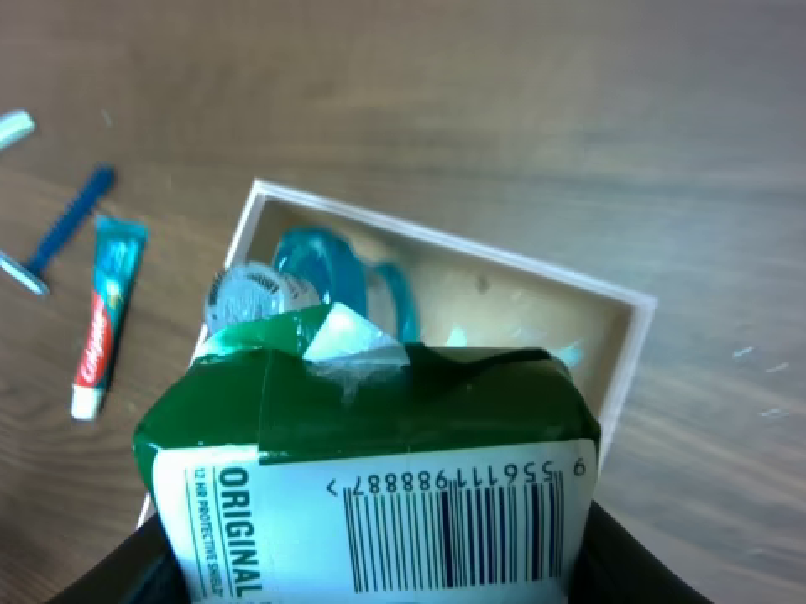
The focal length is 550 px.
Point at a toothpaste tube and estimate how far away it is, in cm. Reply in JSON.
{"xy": [123, 235], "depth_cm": 39.8}
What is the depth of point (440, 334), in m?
0.336
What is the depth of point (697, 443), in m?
0.293
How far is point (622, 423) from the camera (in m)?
0.304
